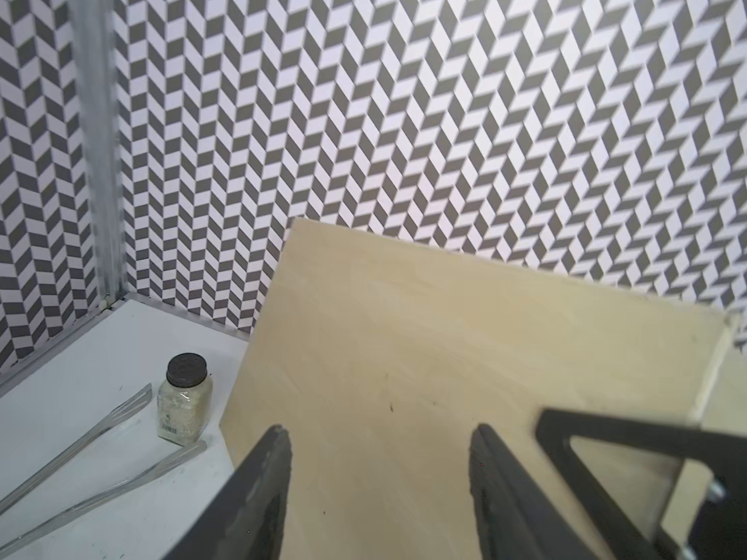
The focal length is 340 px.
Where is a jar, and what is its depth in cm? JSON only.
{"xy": [184, 397], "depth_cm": 40.9}
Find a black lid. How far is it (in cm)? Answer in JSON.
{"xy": [187, 366], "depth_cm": 42.9}
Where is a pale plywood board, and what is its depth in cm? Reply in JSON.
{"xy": [410, 343], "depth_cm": 23.5}
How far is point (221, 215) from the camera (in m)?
0.56
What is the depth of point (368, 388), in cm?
25.4
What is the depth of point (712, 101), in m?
0.40
